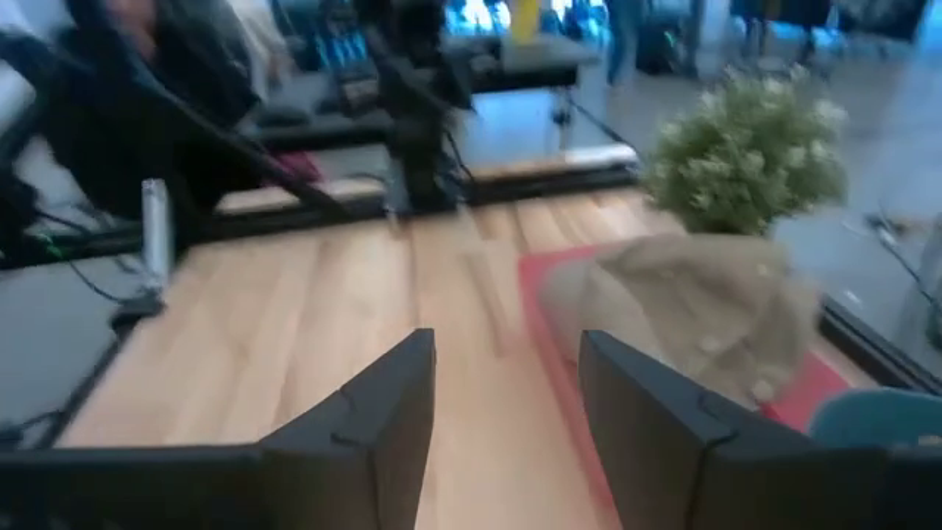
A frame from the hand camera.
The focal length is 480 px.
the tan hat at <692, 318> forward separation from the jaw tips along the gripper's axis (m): 0.23
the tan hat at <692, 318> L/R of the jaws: right
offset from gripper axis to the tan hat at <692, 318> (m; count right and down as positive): [0.16, 0.11]
